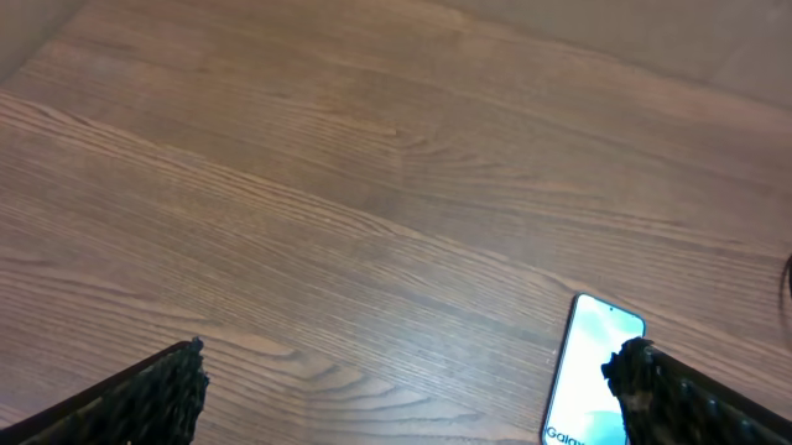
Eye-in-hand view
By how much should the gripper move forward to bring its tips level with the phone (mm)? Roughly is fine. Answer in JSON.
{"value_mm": 187}

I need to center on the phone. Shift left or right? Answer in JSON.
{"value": "right"}

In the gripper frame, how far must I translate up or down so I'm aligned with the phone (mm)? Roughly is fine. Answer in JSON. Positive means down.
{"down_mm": 264}

